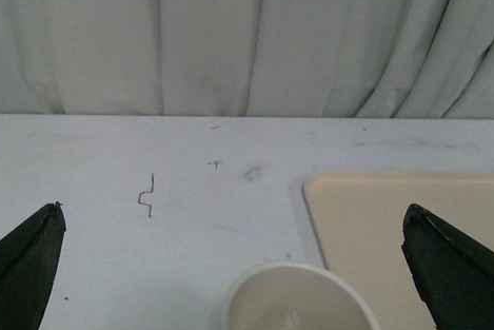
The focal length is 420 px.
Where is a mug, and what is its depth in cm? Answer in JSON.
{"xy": [302, 314], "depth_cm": 30.7}
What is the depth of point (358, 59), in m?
0.539
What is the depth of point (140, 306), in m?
0.352
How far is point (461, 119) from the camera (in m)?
0.608
